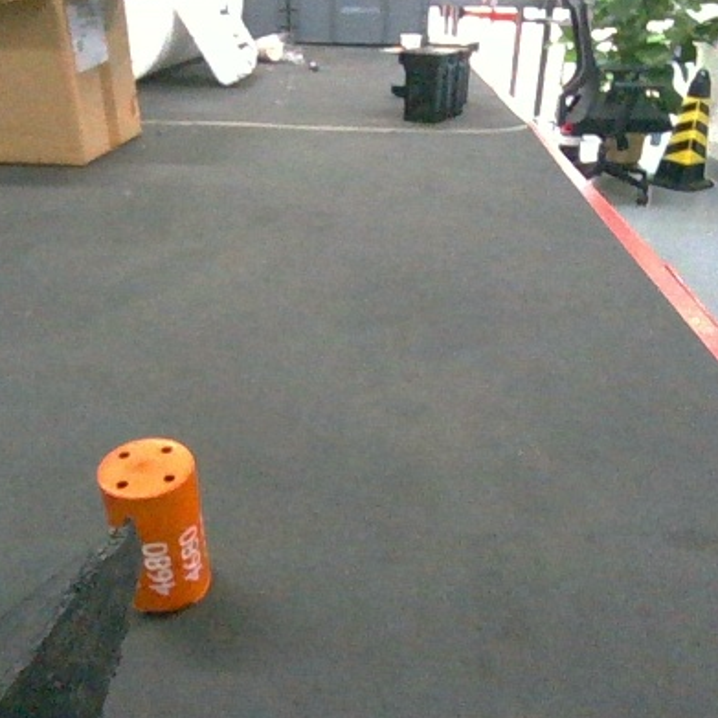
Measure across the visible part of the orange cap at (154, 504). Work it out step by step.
True span ≈ 8.8 cm
Opposite edges: (137, 440), (183, 608)
Span in the image = √((183 - 137)² + (608 - 440)²) = 174 px
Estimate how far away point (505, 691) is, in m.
0.338
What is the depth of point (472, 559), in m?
0.412
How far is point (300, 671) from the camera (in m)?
0.345
